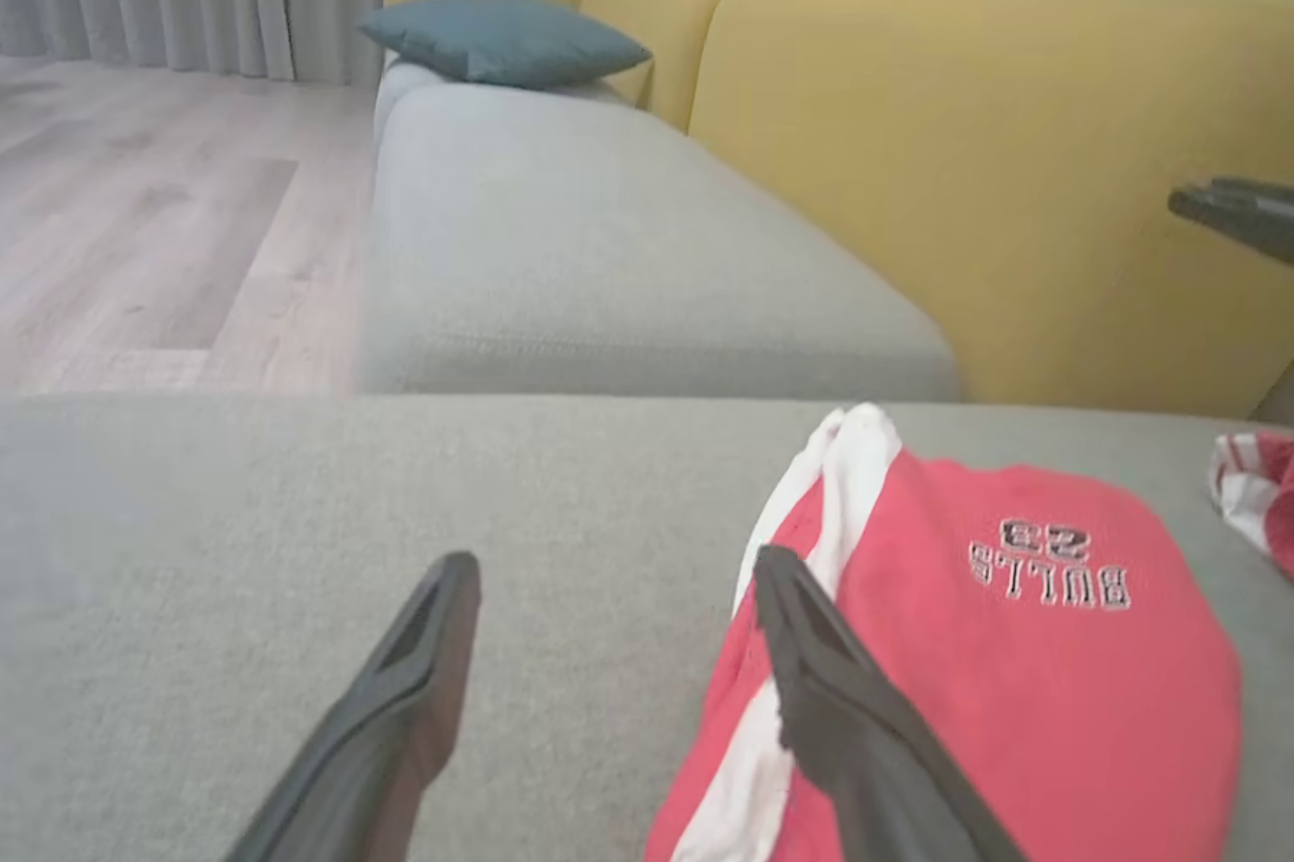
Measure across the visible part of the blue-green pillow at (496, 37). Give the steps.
True size: about 64.4 cm
Edge pixels: (361, 23), (650, 55)
Apparent size = sqrt((650 - 361)^2 + (55 - 23)^2) = 291 px
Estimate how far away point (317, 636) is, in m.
0.239
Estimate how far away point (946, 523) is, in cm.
30.8
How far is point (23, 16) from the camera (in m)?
2.695
